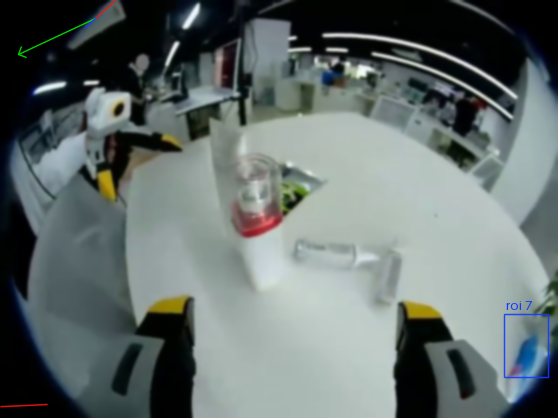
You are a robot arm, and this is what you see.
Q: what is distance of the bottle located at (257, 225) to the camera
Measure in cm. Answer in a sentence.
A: The camera sees the bottle located at (257, 225) at a depth of 13.7 centimetres.
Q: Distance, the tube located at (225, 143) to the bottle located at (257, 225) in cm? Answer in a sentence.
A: The real-world distance between the tube located at (225, 143) and the bottle located at (257, 225) is approximately 7.5 centimetres.
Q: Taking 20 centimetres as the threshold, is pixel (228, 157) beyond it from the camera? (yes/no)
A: No
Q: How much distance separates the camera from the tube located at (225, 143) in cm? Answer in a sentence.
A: Seen from the camera, the tube located at (225, 143) lies at a depth of 14.0 centimetres.
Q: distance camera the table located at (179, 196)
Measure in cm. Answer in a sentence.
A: The estimated depth of the table located at (179, 196) from the camera is 35.0 centimetres.
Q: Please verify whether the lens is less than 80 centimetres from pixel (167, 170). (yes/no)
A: Yes
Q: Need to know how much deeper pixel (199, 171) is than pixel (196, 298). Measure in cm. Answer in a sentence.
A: Seen from the camera, pixel (199, 171) lies further off than pixel (196, 298) by about 20.8 centimetres.
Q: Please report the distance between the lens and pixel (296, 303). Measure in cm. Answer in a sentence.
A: The distance between the lens and pixel (296, 303) is 21.5 centimetres.
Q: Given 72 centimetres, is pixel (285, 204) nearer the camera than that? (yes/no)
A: Yes
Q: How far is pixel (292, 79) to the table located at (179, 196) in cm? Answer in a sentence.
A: The distance from pixel (292, 79) to the table located at (179, 196) is 361.1 centimetres.
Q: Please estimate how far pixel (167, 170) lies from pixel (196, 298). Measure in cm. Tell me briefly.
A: Straight-line distance, pixel (167, 170) to pixel (196, 298): 39.1 centimetres.
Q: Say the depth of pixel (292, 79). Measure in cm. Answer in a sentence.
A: In camera coordinates, pixel (292, 79) has a depth of 281.3 centimetres.
